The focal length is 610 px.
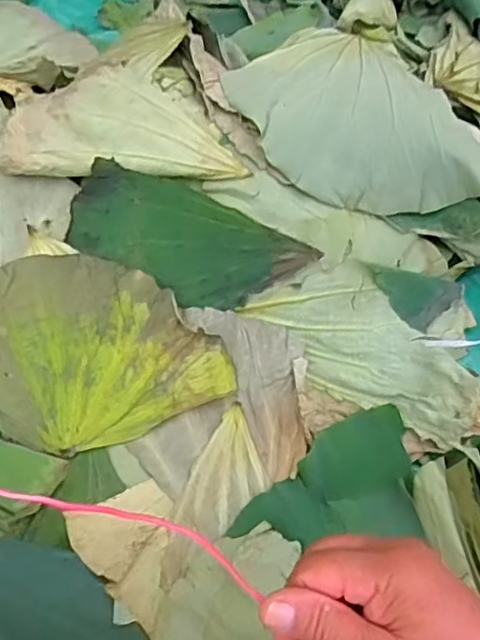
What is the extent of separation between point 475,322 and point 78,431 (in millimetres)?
607

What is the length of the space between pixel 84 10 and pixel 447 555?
1279 mm

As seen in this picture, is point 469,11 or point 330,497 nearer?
point 330,497

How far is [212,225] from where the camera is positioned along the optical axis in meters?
0.823

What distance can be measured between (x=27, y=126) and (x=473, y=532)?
0.750 meters

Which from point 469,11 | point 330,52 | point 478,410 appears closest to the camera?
point 478,410

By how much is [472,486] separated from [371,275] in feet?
1.030

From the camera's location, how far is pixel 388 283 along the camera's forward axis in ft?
2.840

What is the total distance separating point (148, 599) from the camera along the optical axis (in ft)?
2.072

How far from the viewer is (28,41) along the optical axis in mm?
1219

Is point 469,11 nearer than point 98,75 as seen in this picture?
No

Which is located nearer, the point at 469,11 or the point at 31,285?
the point at 31,285

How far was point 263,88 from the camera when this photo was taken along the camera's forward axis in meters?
0.844

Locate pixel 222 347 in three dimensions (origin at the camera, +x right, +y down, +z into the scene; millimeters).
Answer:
(-24, 38, 847)

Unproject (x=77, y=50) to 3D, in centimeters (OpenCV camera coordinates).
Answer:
(-30.7, -50.9, 120.4)

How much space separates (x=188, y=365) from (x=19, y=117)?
397 mm

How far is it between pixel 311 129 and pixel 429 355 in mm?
352

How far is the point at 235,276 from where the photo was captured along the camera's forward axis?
838mm

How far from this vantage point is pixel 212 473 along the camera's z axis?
763 millimetres

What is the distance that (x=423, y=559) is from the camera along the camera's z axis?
292 millimetres

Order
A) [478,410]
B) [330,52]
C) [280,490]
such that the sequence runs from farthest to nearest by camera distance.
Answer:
[330,52]
[478,410]
[280,490]

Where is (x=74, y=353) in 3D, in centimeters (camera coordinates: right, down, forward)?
(-21.8, 4.5, 80.9)

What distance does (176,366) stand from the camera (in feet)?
2.750
